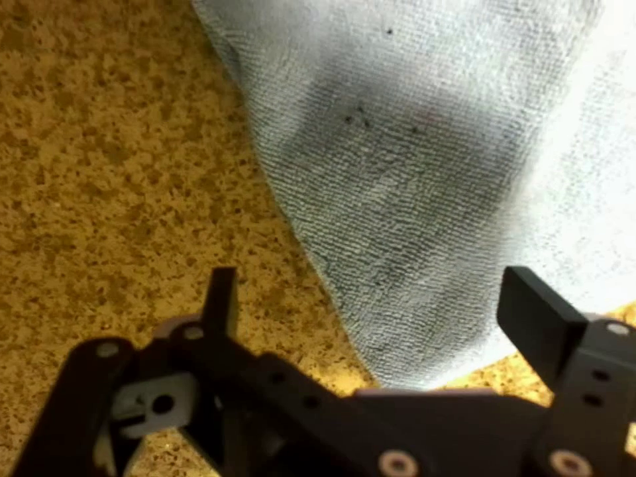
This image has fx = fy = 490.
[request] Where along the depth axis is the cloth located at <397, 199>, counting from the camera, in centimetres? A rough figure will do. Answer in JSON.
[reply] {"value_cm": 19}
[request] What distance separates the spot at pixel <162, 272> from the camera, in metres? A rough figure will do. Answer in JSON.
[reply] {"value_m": 0.23}
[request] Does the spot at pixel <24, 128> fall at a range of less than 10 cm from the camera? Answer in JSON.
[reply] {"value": false}
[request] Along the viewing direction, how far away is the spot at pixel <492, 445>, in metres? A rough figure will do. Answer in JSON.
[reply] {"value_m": 0.09}
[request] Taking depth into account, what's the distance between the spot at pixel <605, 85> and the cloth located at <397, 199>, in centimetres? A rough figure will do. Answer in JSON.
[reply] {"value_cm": 8}
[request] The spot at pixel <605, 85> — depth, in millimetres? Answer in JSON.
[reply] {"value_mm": 177}
